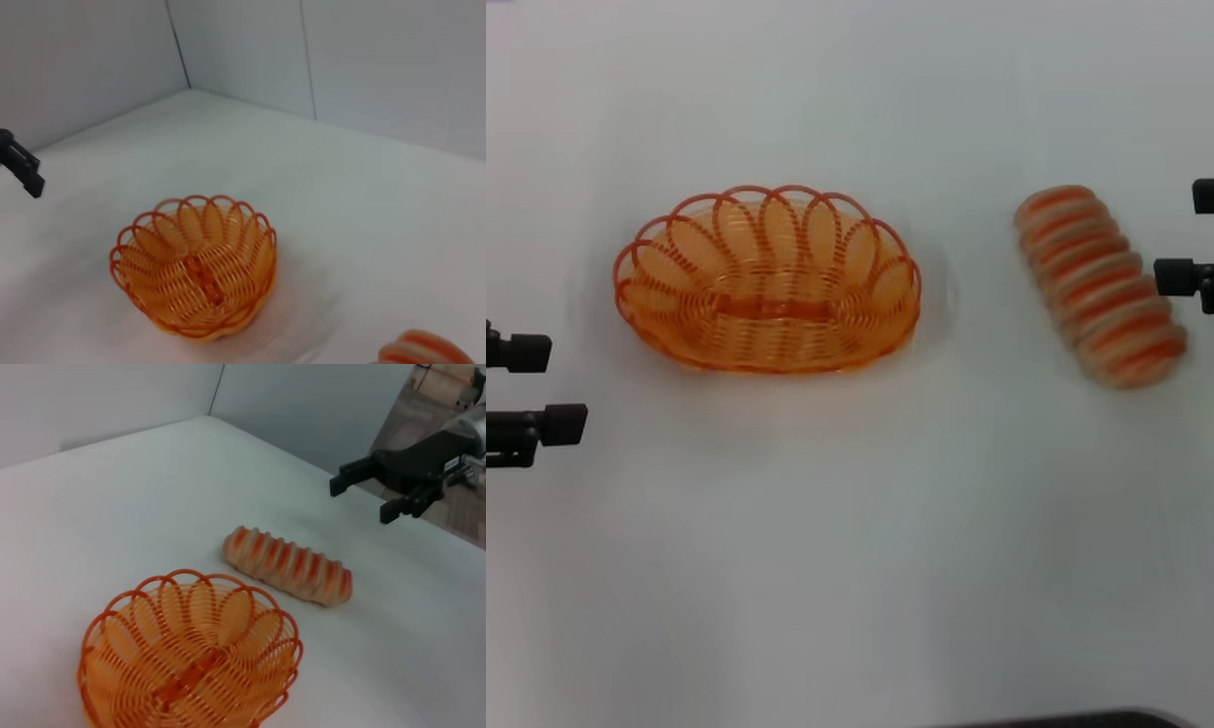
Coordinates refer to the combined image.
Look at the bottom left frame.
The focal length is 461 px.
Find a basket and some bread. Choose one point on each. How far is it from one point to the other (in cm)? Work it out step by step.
Basket: at (190, 667), depth ≈ 33.6 cm
Bread: at (287, 565), depth ≈ 46.0 cm
Difference in the image plane ≈ 10.9 cm
Depth difference = 46.0 - 33.6 = 12.4 cm
Straight-line distance = √(difference in the image plane² + depth difference²) = √(10.9² + 12.4²) = 16.5 cm
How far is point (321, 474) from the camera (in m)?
0.809
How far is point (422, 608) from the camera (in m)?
0.542
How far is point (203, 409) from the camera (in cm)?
82.2
